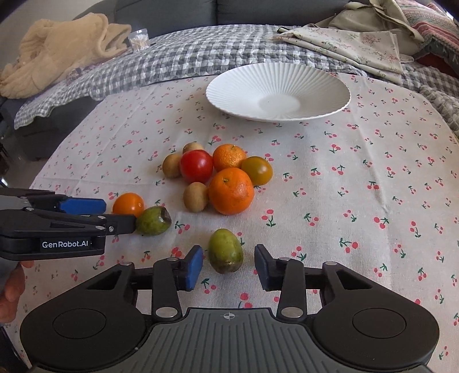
To reach the orange tomato seen at column 129, row 203, the green fruit seen at column 225, row 253 would have to move horizontally in the image, toward the left.
Carrying the white ribbed plate seen at column 270, row 91 to the red tomato seen at column 196, row 163 means a horizontal move to the left in the frame.
Along the image's vertical axis, the red tomato seen at column 196, row 163 is displaced from the white ribbed plate seen at column 270, row 91 in this direction: down.
Compared with the green fruit seen at column 225, row 253, the white ribbed plate seen at column 270, row 91 is, in distance from the camera, farther.
the depth move for the red tomato seen at column 196, row 163 to reach the white ribbed plate seen at column 270, row 91, relative to the camera, is farther
Vertical direction of the white ribbed plate seen at column 270, row 91 from the green fruit seen at column 225, row 253 in the frame: up
